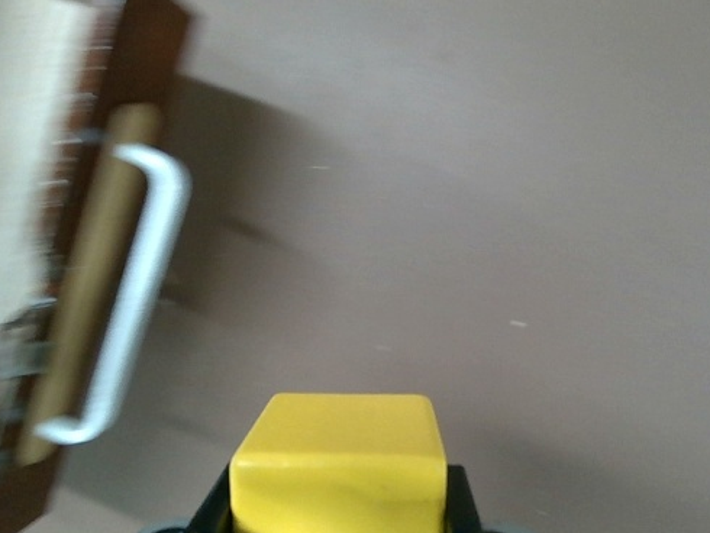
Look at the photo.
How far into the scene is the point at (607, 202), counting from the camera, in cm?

Roughly 39.5 cm.

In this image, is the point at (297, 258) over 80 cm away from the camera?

No.

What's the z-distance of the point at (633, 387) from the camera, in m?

Roughly 0.398 m.

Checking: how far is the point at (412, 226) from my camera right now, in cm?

Looks like 42.3 cm.

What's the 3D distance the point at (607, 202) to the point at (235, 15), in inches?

Roughly 12.3 in.

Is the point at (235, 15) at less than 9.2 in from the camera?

No.

